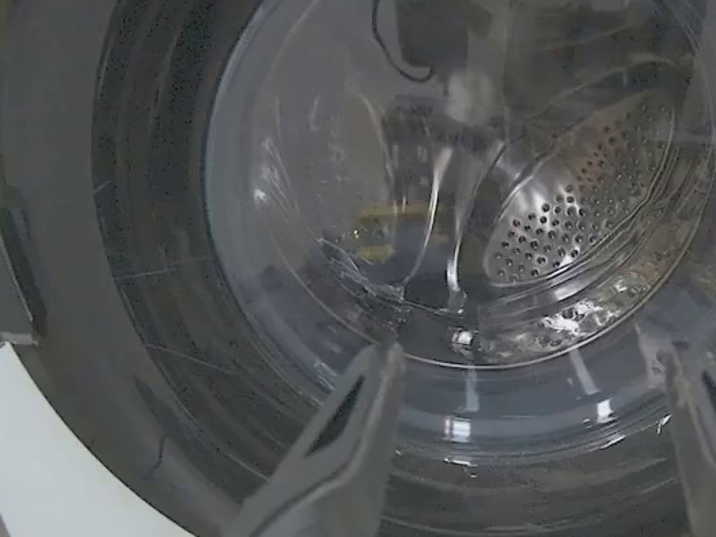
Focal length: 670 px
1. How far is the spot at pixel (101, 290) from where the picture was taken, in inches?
14.3 in
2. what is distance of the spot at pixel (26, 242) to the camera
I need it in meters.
0.350 m
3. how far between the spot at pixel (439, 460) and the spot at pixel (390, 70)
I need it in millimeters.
226 mm
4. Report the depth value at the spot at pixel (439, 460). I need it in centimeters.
40.4 cm
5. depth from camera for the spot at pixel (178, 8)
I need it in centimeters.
32.0 cm
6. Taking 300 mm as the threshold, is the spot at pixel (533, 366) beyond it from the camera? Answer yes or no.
Yes
